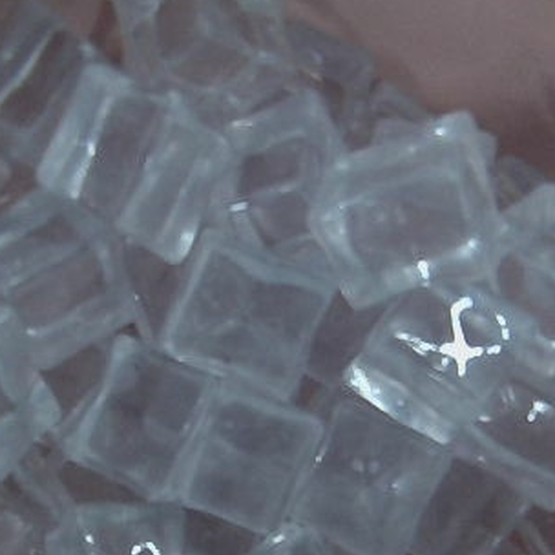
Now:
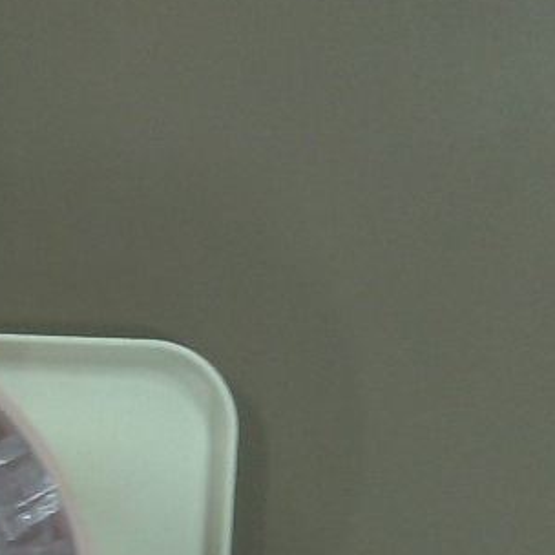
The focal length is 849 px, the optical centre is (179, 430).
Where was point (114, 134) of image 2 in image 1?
out of view
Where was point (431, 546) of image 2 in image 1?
out of view
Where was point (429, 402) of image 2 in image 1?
out of view
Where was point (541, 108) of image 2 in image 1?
out of view
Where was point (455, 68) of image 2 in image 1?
out of view
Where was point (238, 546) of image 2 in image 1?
out of view
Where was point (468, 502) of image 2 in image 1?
out of view
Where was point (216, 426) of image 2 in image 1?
out of view
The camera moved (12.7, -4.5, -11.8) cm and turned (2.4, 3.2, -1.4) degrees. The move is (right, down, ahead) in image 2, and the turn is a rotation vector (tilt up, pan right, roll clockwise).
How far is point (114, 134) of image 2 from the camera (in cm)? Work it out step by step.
Same point in image 1: out of view, so can't triangulate
Estimated depth ≈ 33.5 cm
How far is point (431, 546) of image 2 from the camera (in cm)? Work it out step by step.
Same point in image 1: out of view, so can't triangulate
Estimated depth ≈ 33.3 cm
